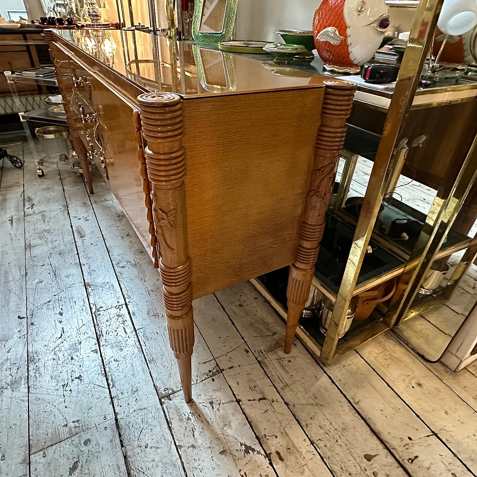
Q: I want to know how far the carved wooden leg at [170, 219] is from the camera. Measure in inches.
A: Maybe 50.3 inches.
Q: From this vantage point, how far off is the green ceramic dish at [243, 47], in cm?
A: Estimated at 199.5 centimetres.
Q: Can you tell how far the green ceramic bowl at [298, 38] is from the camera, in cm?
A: About 183.1 centimetres from the camera.
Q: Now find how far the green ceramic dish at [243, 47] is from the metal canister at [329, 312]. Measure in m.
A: Roughly 1.191 metres.
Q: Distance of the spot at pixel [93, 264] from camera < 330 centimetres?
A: Yes
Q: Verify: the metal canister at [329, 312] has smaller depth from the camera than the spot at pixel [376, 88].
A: No
